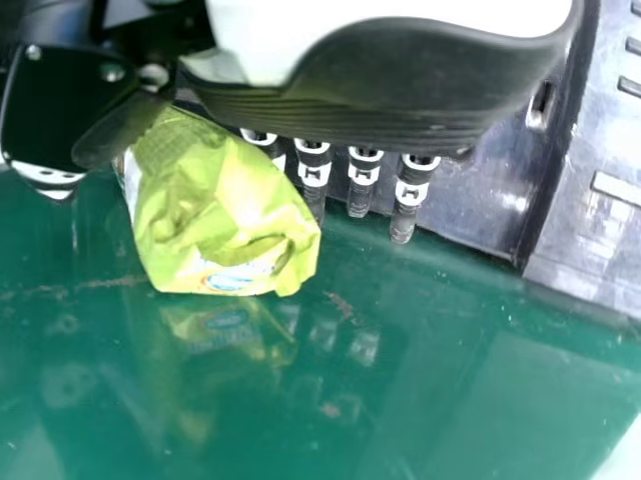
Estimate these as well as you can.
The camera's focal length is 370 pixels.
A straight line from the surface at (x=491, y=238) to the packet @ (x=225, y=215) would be 14.1 centimeters long.
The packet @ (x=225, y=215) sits 9.3 centimeters from the camera.
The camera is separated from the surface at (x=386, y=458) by 6.7 centimeters.
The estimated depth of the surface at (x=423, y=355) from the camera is 10.4 centimeters.
